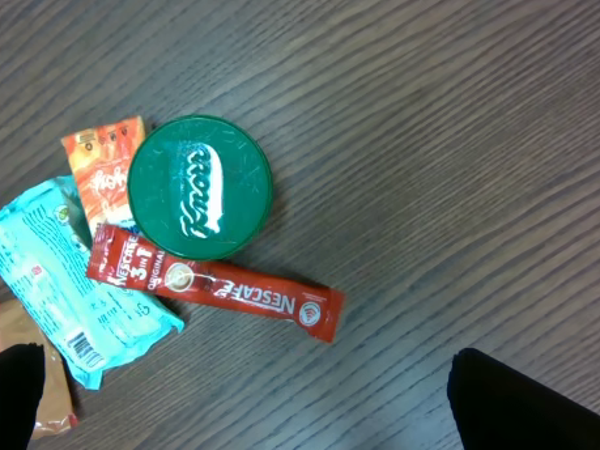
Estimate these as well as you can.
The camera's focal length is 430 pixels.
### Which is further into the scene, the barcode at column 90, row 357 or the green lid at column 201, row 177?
The barcode.

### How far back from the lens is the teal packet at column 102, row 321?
Approx. 26.0cm.

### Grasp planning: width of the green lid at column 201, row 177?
Approx. 6.5cm.

